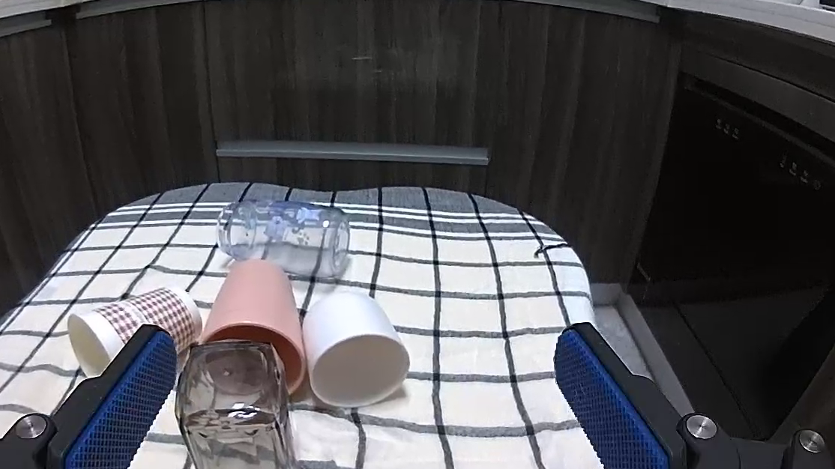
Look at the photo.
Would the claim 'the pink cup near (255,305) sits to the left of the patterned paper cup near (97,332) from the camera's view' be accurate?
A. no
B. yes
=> A. no
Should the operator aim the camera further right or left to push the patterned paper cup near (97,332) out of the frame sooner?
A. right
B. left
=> A. right
